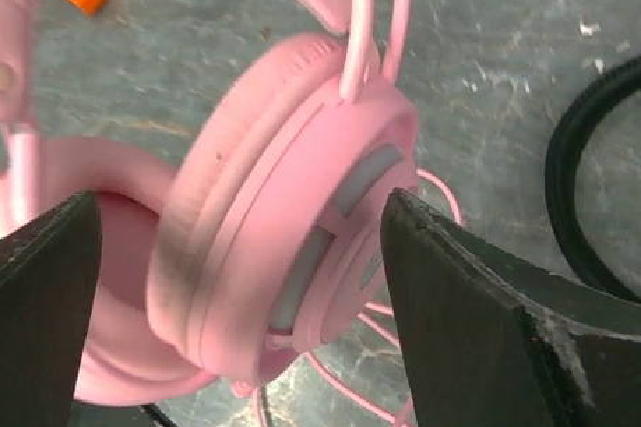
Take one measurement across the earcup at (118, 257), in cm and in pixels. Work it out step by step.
Real size ≈ 8.7 cm
Edge pixels: (94, 139), (148, 402)
Size in pixels = √((148 - 94)² + (402 - 139)²) = 268 px
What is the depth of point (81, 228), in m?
0.13
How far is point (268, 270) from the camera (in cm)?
14.6
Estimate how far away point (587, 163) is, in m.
0.35
